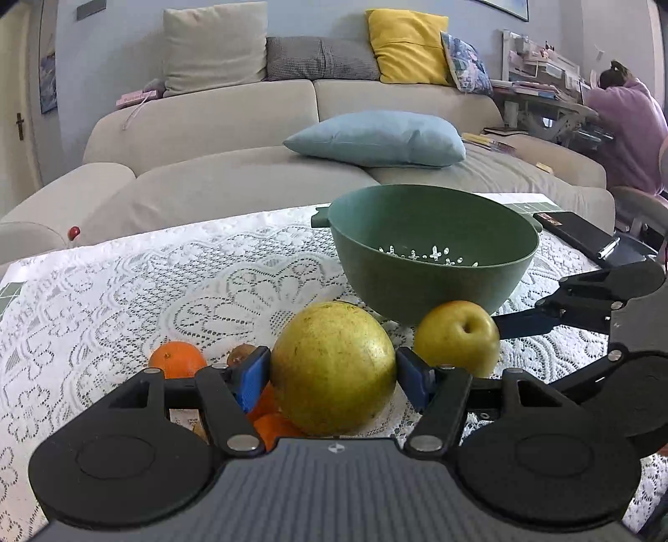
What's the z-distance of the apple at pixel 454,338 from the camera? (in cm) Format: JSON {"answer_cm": 17.0}
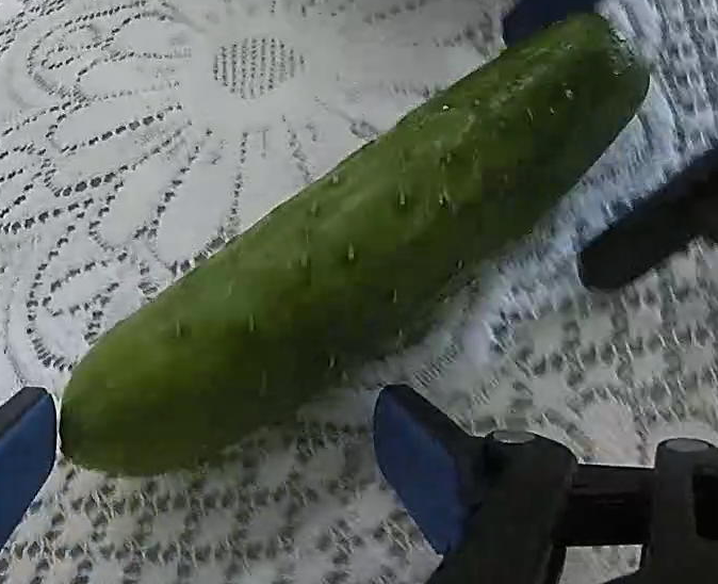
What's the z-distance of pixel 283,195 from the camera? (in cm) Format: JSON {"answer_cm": 21.7}
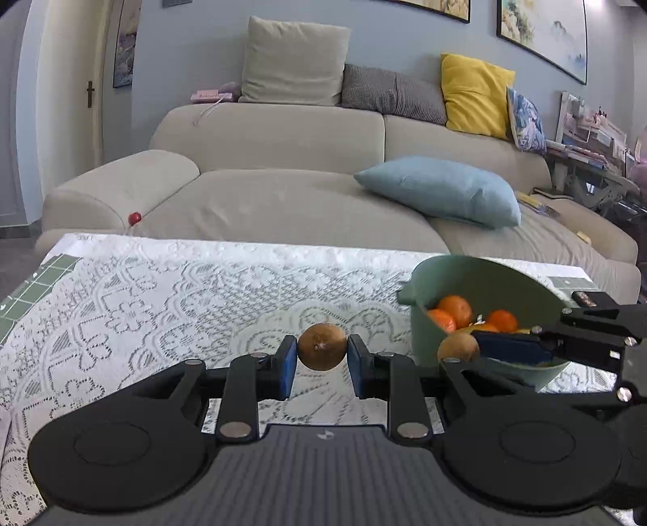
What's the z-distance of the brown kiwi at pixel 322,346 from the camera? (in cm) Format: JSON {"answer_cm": 14.6}
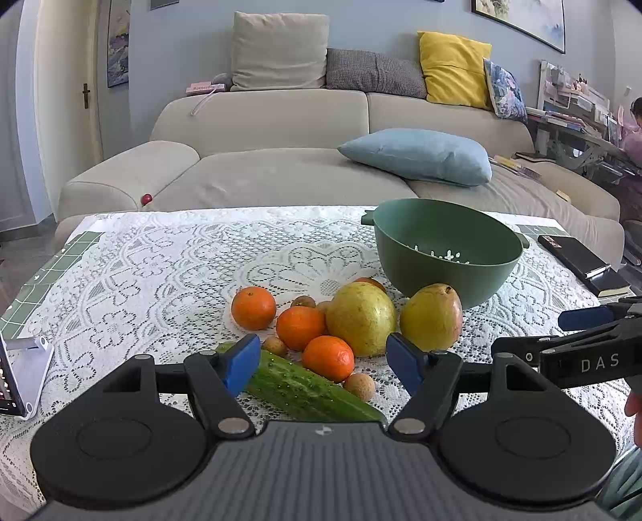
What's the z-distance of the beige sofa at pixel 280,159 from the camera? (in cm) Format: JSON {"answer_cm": 89.9}
